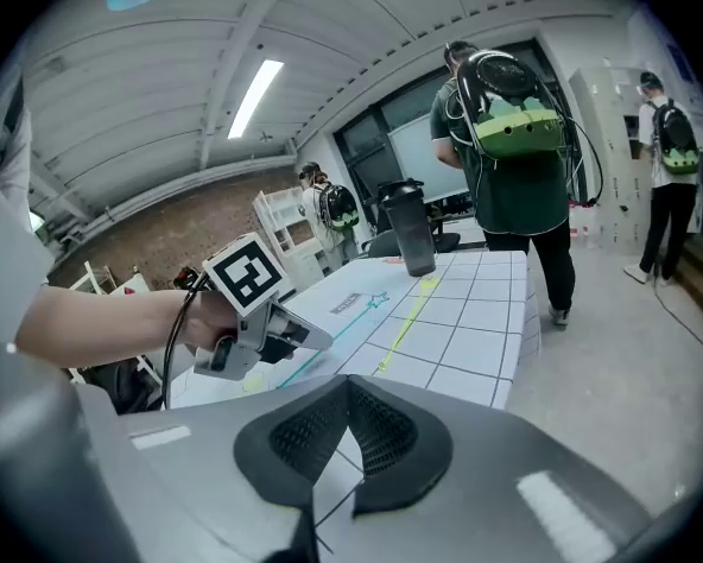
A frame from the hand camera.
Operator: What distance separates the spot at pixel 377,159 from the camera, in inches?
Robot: That's 110.1 in.
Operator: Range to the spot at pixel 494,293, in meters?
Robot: Depth: 0.247 m.
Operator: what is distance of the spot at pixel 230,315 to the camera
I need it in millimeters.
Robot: Looks like 167 mm.
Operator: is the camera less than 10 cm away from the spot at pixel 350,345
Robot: No
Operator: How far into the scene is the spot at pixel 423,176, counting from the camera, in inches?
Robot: Around 98.6 in.
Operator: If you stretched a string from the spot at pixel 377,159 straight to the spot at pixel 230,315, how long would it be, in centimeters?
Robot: My estimate is 345.5 cm.
